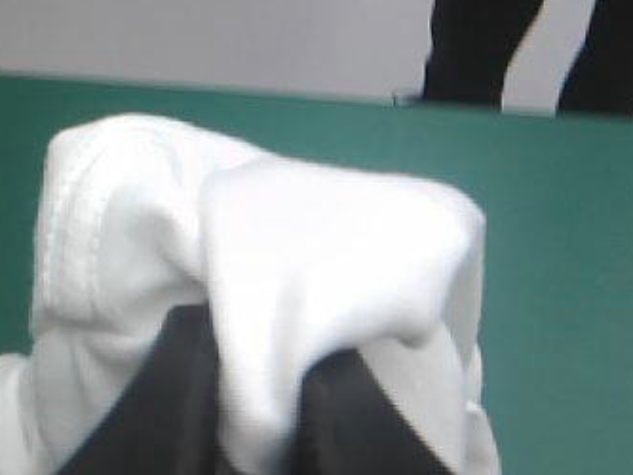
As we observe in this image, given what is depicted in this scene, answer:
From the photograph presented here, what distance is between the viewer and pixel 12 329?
0.672 m

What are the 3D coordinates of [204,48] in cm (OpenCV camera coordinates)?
(-24.4, -41.3, 201.5)

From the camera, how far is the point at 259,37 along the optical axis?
2.029m

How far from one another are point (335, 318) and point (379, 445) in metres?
0.019

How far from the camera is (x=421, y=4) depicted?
6.806 ft

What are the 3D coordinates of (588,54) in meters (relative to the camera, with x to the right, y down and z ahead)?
(0.438, -0.298, 1.536)

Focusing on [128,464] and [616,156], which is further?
[616,156]

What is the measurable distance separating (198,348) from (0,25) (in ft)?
7.141

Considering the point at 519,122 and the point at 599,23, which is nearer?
the point at 519,122

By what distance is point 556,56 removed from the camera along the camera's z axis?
1.960m

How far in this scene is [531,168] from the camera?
0.756 metres

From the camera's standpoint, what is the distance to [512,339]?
2.185 ft

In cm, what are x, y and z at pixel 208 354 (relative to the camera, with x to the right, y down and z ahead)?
(-1.2, 1.3, 10.4)

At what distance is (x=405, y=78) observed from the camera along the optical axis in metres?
1.935

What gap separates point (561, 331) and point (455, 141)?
18.4 centimetres

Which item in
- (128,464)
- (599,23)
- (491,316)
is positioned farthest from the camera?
(599,23)

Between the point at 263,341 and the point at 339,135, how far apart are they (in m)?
0.686

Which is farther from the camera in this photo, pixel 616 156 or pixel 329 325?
pixel 616 156

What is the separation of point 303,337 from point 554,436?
1.811ft

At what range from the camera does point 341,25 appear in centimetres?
204.5

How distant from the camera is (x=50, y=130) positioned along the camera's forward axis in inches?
31.23

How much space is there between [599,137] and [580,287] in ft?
0.486

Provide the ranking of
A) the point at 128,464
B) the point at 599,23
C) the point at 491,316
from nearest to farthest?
1. the point at 128,464
2. the point at 491,316
3. the point at 599,23
